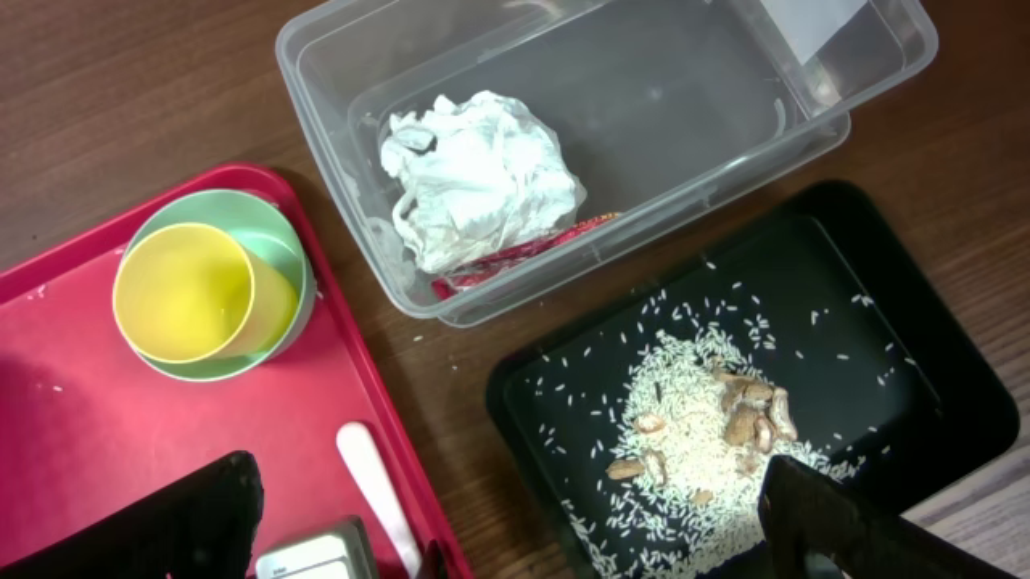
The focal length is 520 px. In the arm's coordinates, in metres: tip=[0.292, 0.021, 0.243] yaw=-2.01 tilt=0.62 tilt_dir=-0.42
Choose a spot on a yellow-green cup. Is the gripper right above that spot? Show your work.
Yellow-green cup: pixel (205, 303)
Where the gripper would land: (517, 414)
Error right in the picture ≈ -0.196 m
Error up in the picture ≈ 0.067 m
Picture right, in the arm's axes = (cos(yaw), sin(yaw)) = (cos(-2.01), sin(-2.01)) = (-0.425, -0.905)
Picture up, in the arm's axes = (-sin(yaw), cos(yaw)) = (0.905, -0.425)
Move = error right × picture right + error up × picture up = -0.196 × (-0.425, -0.905) + 0.067 × (0.905, -0.425) = (0.144, 0.149) m
Target = tip + move = (0.292, 0.021) + (0.144, 0.149) = (0.436, 0.170) m
Length of the move = √(0.144² + 0.149²) = 0.207 m
Lined up (within 0.02 m)? 0.207 ≥ 0.02, so no
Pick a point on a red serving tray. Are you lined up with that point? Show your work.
Red serving tray: pixel (113, 428)
Where the gripper would land: (517, 414)
Error right in the picture ≈ -0.272 m
Error up in the picture ≈ -0.013 m
Picture right, in the arm's axes = (cos(yaw), sin(yaw)) = (cos(-2.01), sin(-2.01)) = (-0.425, -0.905)
Picture up, in the arm's axes = (-sin(yaw), cos(yaw)) = (0.905, -0.425)
Move = error right × picture right + error up × picture up = -0.272 × (-0.425, -0.905) + (-0.013) × (0.905, -0.425) = (0.104, 0.252) m
Target = tip + move = (0.292, 0.021) + (0.104, 0.252) = (0.396, 0.273) m
Length of the move = √(0.104² + 0.252²) = 0.273 m
Lined up (within 0.02 m)? 0.273 ≥ 0.02, so no
